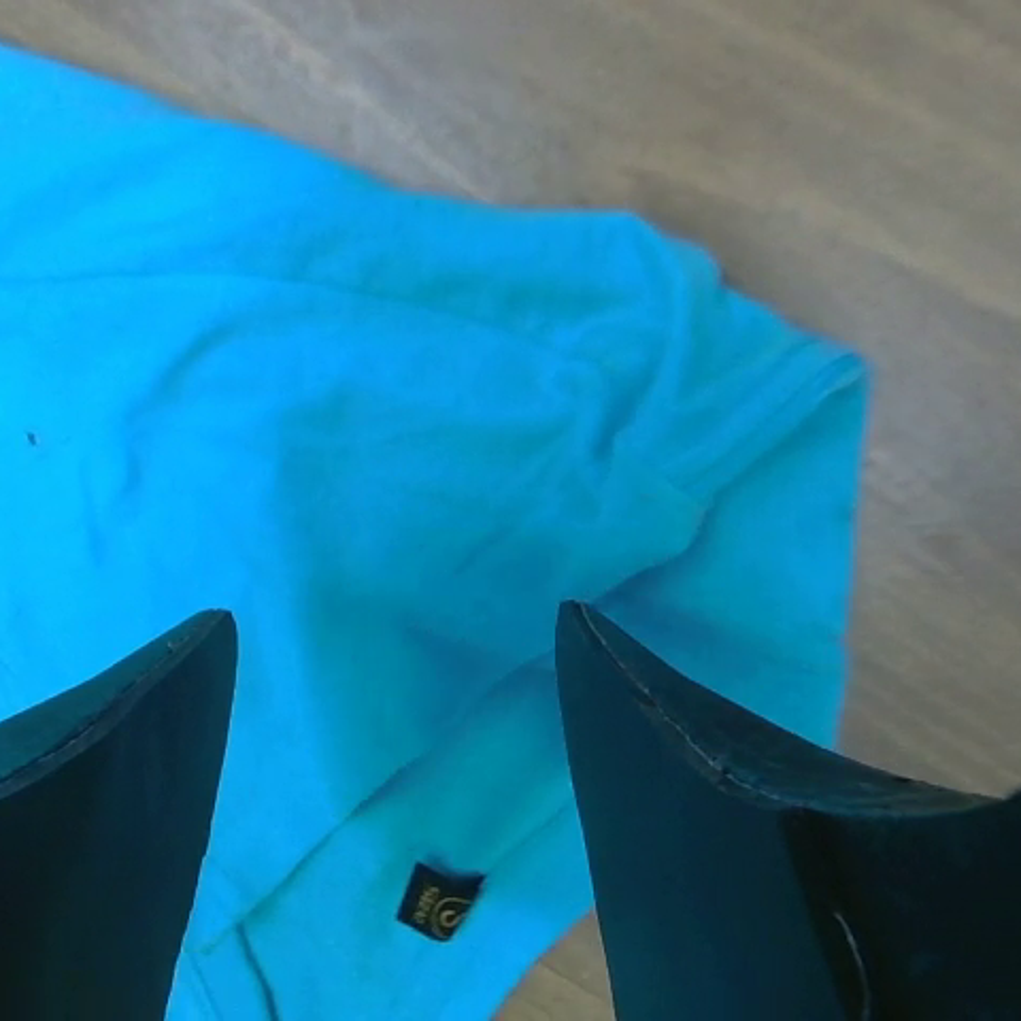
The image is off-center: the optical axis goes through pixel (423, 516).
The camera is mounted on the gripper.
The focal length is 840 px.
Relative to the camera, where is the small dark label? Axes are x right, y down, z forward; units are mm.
(3, 95, 205)
